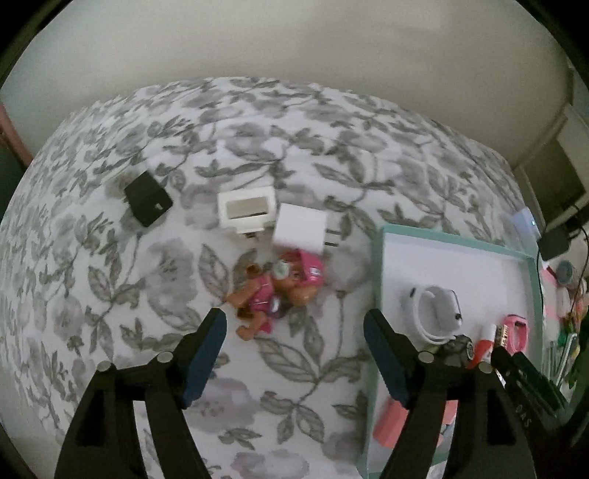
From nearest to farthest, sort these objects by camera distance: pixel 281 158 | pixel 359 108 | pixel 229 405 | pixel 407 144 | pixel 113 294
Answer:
1. pixel 229 405
2. pixel 113 294
3. pixel 281 158
4. pixel 407 144
5. pixel 359 108

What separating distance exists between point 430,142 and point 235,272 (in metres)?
0.353

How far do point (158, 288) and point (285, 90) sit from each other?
351 mm

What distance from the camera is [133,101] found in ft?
1.011

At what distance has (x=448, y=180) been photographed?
9.76 inches

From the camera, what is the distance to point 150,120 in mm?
277

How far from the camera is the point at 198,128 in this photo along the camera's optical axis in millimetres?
263

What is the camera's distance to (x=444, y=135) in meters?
0.306

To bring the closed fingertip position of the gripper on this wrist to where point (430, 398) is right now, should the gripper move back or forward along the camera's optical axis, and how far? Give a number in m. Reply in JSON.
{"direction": "back", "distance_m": 0.080}

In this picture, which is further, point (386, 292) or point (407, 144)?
point (407, 144)

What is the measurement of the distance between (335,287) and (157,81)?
58.0 cm

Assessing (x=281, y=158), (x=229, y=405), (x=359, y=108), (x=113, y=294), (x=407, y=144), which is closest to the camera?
(x=229, y=405)

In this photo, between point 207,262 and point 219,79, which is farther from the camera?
point 219,79

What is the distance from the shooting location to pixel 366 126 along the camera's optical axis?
0.283m

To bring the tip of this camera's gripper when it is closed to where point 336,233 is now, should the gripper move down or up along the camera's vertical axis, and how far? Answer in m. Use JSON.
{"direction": "up", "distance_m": 0.054}

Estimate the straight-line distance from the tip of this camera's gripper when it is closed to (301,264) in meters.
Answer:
0.046

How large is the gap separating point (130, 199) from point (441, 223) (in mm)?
352

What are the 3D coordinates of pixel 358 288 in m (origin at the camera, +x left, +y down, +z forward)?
(-0.058, 0.031, 0.197)

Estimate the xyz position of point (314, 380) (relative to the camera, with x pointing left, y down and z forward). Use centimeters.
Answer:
(-1.7, 10.5, 16.5)

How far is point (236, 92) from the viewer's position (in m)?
0.304

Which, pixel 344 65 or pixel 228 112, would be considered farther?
pixel 344 65

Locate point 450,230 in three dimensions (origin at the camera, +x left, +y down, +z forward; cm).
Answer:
(-19.3, -2.8, 22.9)

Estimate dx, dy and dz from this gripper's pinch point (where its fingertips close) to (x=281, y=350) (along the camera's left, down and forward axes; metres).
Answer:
(0.009, 0.045, 0.043)

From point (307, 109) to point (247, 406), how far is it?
0.369 metres

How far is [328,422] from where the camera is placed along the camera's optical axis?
15.1 centimetres

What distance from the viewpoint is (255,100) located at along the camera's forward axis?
29.3cm

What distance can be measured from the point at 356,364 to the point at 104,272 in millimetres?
270
